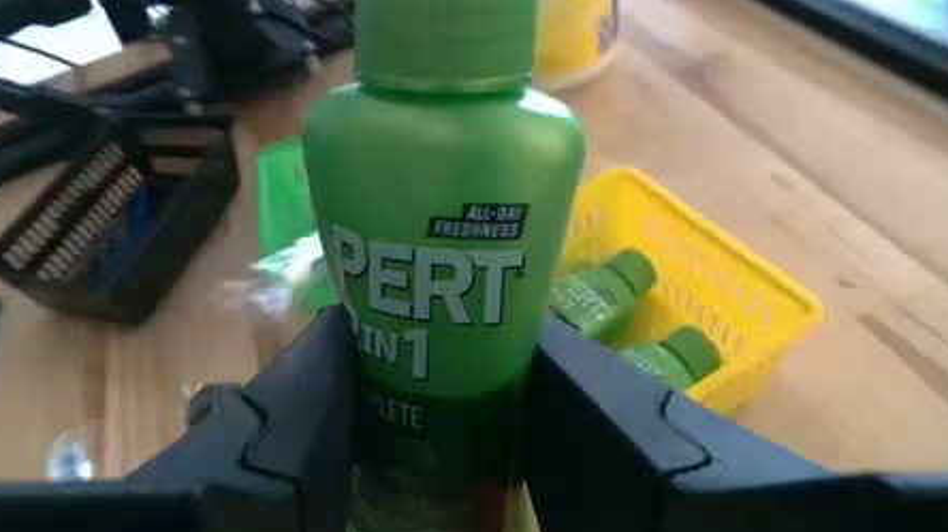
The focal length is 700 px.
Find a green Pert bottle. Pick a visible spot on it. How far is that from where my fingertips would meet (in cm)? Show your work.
Where the fingertips would meet: pixel (442, 330), depth ≈ 10.9 cm
Green Pert bottle: pixel (443, 148), depth ≈ 7.6 cm
Ahead = object depth - fingertip depth = 7.6 - 10.9 = -3.3 cm
Right of the fingertips ≈ -0.3 cm
Down from the fingertips ≈ -2.5 cm
Straight-line distance = √(ahead² + right² + down²) = √((-3.3)² + (-0.3)² + (-2.5)²) = 4.2 cm
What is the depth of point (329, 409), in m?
0.073
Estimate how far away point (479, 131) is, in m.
0.076
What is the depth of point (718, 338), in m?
0.298
